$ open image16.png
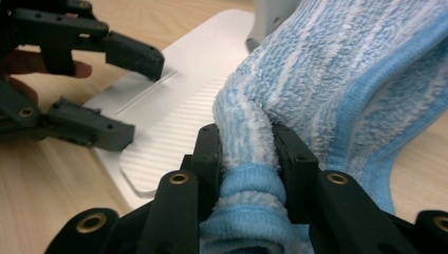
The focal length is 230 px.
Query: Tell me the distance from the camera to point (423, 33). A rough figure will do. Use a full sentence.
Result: As far as I can tell, point (423, 33) is 0.08 m from the camera.
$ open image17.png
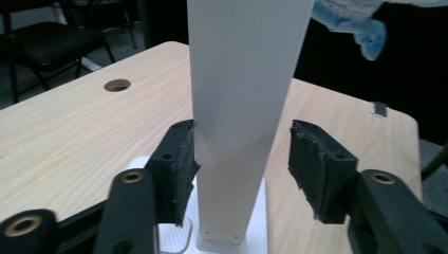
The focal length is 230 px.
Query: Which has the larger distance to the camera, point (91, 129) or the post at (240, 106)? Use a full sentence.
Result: Ranking point (91, 129) and the post at (240, 106) by depth, the farther comes out as point (91, 129).
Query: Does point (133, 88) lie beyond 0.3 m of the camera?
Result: yes
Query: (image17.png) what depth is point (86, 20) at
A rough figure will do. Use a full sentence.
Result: The image puts point (86, 20) at a depth of 1.81 m.
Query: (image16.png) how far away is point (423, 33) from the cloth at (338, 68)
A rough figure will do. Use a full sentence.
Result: Taking depth into account, the cloth at (338, 68) and point (423, 33) are 0.03 m apart.
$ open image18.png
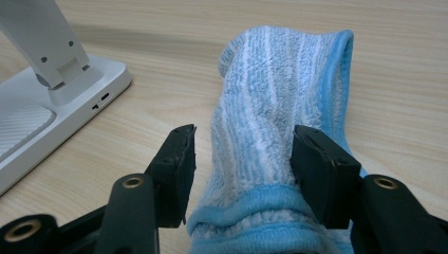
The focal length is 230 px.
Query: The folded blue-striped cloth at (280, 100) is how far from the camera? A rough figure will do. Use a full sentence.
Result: From the viewpoint of this photo, the folded blue-striped cloth at (280, 100) is 0.12 m away.
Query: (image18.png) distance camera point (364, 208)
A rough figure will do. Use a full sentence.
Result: The z-distance from the camera to point (364, 208) is 0.06 m.
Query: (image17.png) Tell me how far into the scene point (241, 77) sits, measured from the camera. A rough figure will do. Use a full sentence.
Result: From the lens, point (241, 77) is about 0.09 m away.
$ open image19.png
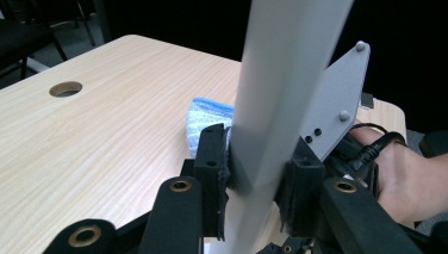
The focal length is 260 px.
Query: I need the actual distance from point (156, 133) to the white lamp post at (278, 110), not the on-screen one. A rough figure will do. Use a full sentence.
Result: The real-world distance between point (156, 133) and the white lamp post at (278, 110) is approximately 0.30 m.
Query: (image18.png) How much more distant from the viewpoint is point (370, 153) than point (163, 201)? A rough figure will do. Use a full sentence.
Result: The distance from the camera to point (370, 153) exceeds that to point (163, 201) by 0.08 m.
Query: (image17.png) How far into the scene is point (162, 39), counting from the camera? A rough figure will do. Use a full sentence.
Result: Looking through the camera, point (162, 39) is about 1.50 m away.
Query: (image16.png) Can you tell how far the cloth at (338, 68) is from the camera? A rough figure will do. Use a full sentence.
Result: In camera coordinates, the cloth at (338, 68) has a depth of 0.09 m.
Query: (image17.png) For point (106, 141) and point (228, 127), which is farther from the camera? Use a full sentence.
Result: Comparing point (106, 141) with point (228, 127), the object at greater depth is point (106, 141).
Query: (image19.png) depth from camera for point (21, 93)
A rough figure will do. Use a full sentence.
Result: Relative to the camera, point (21, 93) sits at a depth of 0.41 m.
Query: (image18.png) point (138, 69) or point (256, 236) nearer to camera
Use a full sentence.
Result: Point (138, 69) and point (256, 236) differ in depth, and the closer of them is point (256, 236).
